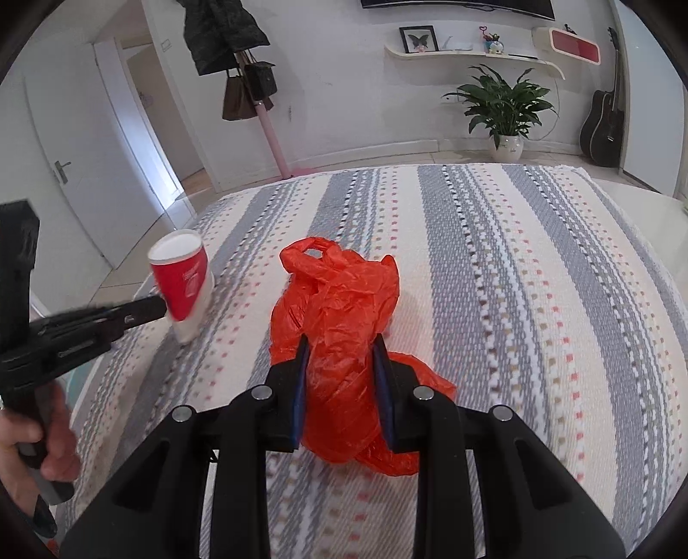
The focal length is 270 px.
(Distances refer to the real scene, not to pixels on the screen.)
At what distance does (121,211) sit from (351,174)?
218.9cm

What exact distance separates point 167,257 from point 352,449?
19.3 cm

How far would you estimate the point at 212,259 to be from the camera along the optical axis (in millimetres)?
300

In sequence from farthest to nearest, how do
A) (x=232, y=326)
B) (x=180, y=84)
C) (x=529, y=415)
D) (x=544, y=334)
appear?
(x=180, y=84)
(x=232, y=326)
(x=544, y=334)
(x=529, y=415)

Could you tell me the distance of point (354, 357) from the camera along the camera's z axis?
105 mm

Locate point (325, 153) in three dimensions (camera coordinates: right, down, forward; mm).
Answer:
(-106, -774, 1496)

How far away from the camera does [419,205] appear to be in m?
0.27

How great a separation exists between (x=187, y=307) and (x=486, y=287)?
23.8 cm

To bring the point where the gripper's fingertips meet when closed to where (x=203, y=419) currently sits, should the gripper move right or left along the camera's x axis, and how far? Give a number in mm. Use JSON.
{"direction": "left", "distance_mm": 45}

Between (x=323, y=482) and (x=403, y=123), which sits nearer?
(x=323, y=482)

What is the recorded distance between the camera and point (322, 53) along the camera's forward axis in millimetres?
1034

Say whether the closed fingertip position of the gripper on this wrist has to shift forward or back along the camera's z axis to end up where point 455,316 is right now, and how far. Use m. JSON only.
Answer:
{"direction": "forward", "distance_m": 0.040}

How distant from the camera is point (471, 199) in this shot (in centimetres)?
25.8

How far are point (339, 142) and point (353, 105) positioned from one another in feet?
0.82

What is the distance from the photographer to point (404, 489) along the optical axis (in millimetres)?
103

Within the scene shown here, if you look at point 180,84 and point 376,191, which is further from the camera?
point 180,84

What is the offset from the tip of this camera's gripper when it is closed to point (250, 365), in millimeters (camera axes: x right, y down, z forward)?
(-69, 27, 52)

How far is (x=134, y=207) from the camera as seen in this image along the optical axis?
1.67 meters

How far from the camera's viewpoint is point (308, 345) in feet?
0.36

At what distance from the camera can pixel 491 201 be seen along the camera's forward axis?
0.804 ft

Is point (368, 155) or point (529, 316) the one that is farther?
point (368, 155)

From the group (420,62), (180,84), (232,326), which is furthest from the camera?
(180,84)

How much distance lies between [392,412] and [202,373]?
0.574ft

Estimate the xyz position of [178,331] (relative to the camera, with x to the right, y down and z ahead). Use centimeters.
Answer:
(-14.6, 4.6, 20.0)

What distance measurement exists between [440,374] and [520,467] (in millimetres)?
106

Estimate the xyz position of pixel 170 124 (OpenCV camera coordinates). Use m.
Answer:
(-2.132, -1.916, 2.325)

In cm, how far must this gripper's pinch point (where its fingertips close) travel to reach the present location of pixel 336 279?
3.9
